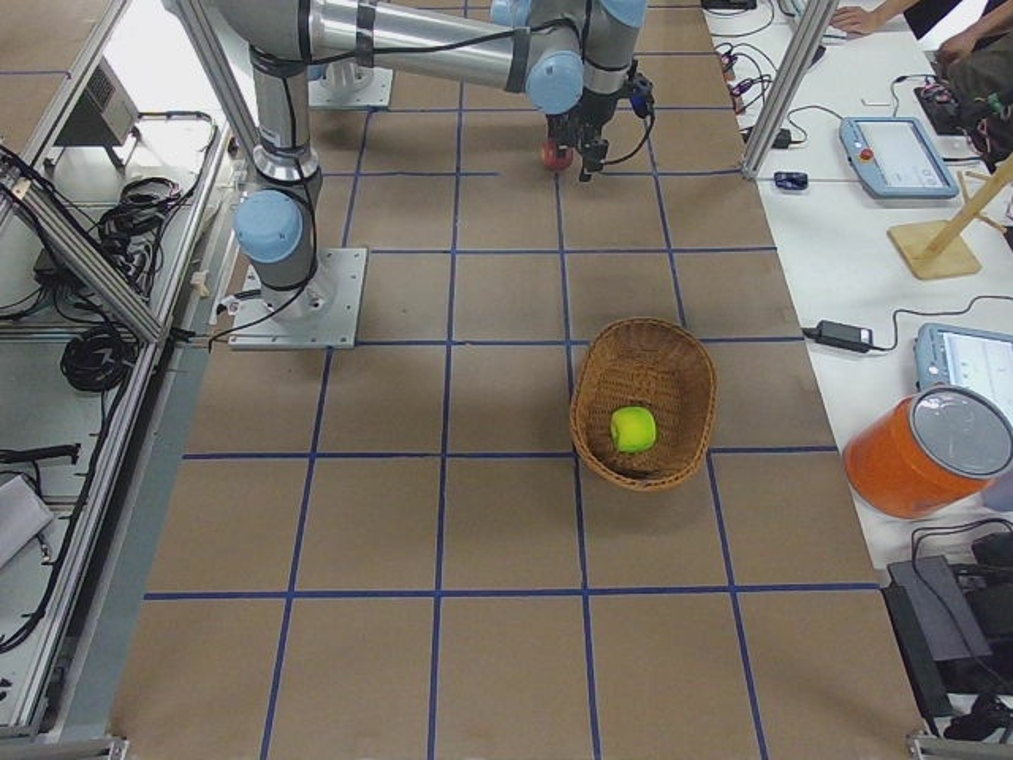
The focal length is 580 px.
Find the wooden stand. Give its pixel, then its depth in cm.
(944, 247), 136.3 cm
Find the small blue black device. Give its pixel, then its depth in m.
(782, 179), 1.496 m
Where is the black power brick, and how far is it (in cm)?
(834, 334), 125.2 cm
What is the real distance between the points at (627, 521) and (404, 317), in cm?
60.3
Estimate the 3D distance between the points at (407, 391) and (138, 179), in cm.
192.5
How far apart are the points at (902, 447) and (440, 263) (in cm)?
93.5
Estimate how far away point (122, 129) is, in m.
2.27
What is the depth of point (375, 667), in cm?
89.4
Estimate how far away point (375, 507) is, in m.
1.02
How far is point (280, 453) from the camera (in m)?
1.06
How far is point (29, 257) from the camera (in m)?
2.14
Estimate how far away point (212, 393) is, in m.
1.13
